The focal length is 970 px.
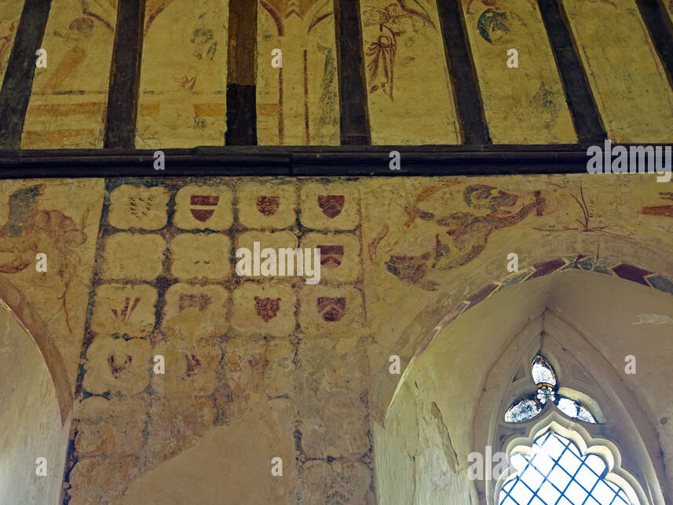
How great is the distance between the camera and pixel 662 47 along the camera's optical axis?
6.06 metres

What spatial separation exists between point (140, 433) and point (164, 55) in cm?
259

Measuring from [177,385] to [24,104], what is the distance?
2154 millimetres

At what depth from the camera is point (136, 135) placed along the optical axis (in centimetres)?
550

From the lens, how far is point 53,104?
5.63 metres

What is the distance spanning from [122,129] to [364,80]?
147 cm

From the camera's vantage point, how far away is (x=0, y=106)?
559cm

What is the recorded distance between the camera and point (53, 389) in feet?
15.9

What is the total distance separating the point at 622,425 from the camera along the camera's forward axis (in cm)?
565

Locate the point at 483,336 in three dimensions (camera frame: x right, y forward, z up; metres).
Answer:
(0.85, 5.65, -0.49)

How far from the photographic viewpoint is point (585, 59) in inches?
236

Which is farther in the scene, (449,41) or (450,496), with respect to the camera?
(449,41)

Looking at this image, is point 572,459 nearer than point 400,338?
No

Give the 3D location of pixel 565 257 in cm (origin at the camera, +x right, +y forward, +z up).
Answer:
(119, 514, -3)

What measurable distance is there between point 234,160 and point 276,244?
61 cm

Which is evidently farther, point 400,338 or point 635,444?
point 635,444

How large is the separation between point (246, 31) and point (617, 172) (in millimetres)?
2387

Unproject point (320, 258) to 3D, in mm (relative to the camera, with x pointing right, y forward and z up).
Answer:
(-82, 4985, -33)

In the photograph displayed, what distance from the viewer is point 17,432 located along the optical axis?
201 inches

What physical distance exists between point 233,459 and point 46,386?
1.27 metres

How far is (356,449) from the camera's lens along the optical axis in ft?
14.2
